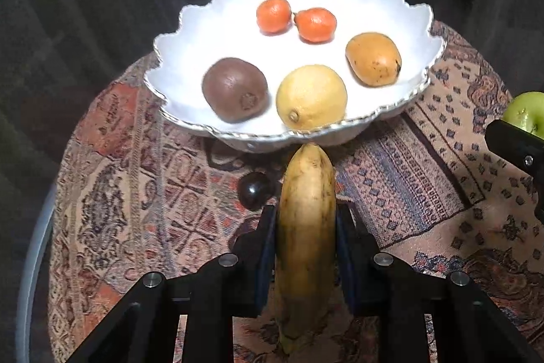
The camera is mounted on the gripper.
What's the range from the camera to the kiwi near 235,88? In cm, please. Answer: 20.1 cm
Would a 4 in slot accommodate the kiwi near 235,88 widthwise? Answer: yes
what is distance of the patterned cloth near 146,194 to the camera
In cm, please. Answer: 20.6 cm
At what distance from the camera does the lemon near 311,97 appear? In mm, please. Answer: 173 mm
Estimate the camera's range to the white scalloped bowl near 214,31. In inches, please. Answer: 11.0 in
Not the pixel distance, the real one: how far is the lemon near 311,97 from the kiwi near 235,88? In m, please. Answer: 0.069 m
